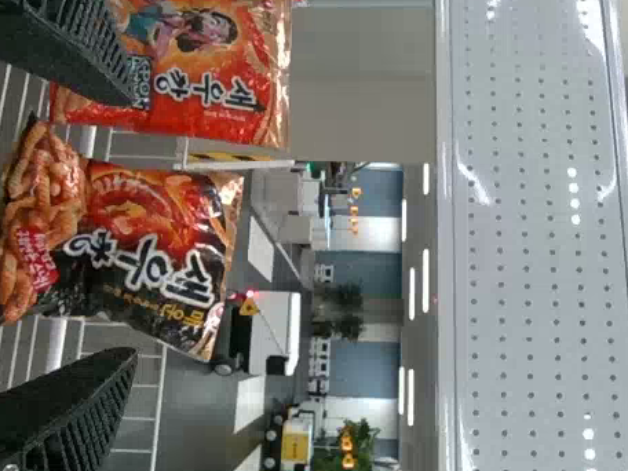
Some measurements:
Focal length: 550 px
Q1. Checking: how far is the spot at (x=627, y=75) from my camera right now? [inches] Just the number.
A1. 61.5

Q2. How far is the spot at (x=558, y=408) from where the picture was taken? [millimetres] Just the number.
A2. 464

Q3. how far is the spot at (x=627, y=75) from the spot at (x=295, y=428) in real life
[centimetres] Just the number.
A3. 652.3

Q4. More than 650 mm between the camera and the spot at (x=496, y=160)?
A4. no

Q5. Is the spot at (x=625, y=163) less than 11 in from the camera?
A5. no

